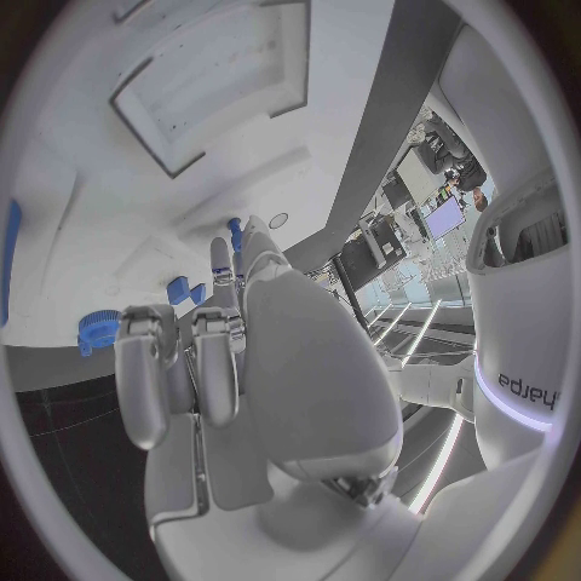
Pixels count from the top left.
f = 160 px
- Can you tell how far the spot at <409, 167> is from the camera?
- The spot at <409, 167> has a depth from the camera of 152.0cm.
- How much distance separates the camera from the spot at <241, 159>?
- The photo places the spot at <241, 159> at a depth of 8.3cm.
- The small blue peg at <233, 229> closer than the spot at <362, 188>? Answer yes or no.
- yes
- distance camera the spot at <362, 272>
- The distance from the camera to the spot at <362, 272> is 128.1cm.
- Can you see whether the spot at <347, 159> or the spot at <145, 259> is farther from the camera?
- When the spot at <347, 159> and the spot at <145, 259> are compared by camera distance, the farther is the spot at <347, 159>.
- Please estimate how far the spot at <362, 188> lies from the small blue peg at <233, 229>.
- From the spot at <362, 188> to the small blue peg at <233, 229> it is 20.1cm.
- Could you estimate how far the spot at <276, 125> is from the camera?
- The spot at <276, 125> has a depth from the camera of 7.4cm.
